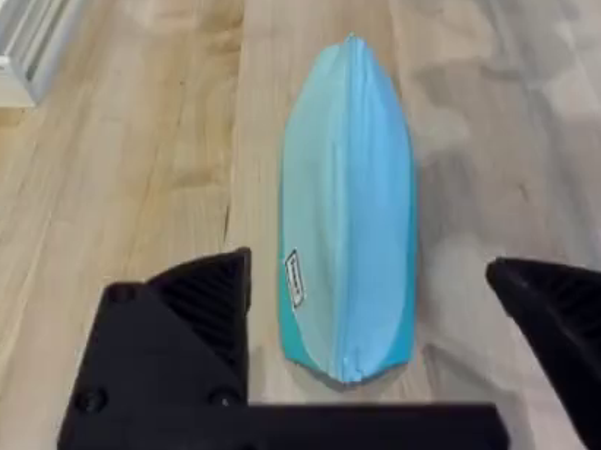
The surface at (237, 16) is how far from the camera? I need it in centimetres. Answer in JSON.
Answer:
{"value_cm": 50.4}
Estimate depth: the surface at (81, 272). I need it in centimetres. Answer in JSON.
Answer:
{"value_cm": 37.2}
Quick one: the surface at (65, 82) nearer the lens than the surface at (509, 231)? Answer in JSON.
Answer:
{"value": false}
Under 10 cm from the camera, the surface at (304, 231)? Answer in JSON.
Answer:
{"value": false}
